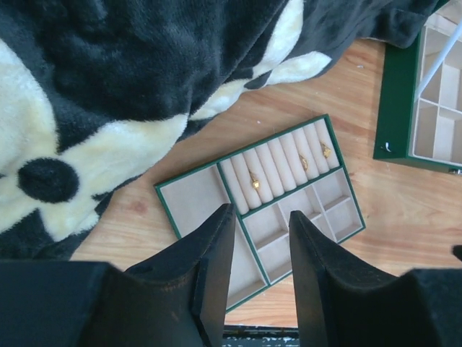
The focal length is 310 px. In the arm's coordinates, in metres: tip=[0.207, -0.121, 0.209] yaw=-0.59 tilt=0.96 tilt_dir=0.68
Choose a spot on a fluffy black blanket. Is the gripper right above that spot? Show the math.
Fluffy black blanket: pixel (92, 79)
Where the gripper would land: (191, 196)
Offset right in the image ~ -0.078 m
Offset up in the image ~ 0.062 m
Image right, in the arm's axes = (cos(yaw), sin(yaw)) = (cos(-0.59), sin(-0.59)) = (0.831, -0.556)
Image up, in the arm's axes = (-sin(yaw), cos(yaw)) = (0.556, 0.831)
Move = offset right * image right + offset up * image up = -0.078 * (0.831, -0.556) + 0.062 * (0.556, 0.831) = (-0.030, 0.095) m
Goal = tip + move = (0.207, -0.121) + (-0.030, 0.095) = (0.177, -0.026) m
Distance to move = sqrt((-0.030)**2 + 0.095**2) = 0.100 m
Lined up (within 0.02 m)? 0.100 >= 0.02, so no
